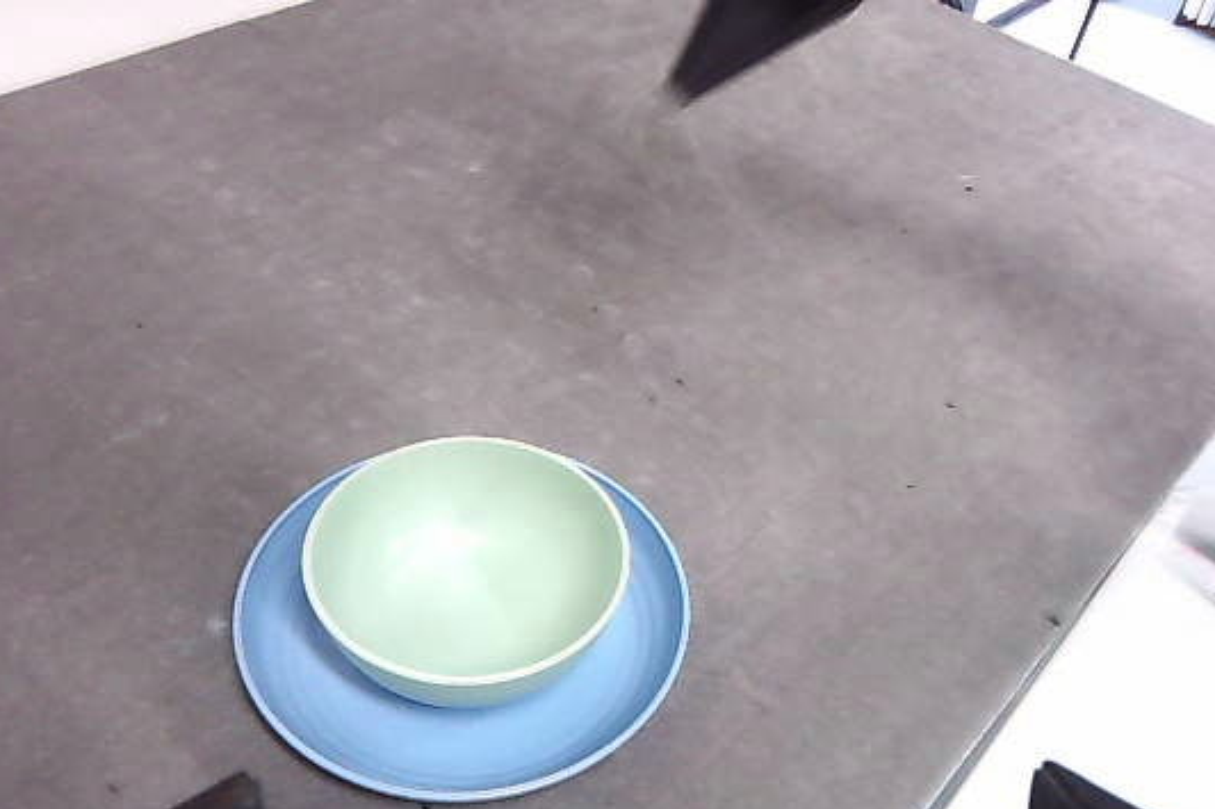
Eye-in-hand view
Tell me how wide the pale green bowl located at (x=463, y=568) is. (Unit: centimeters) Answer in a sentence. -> The estimated width of the pale green bowl located at (x=463, y=568) is 13.8 centimetres.
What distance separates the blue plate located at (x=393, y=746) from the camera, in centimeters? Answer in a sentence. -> The blue plate located at (x=393, y=746) appears at a camera distance of 43.9 centimetres.
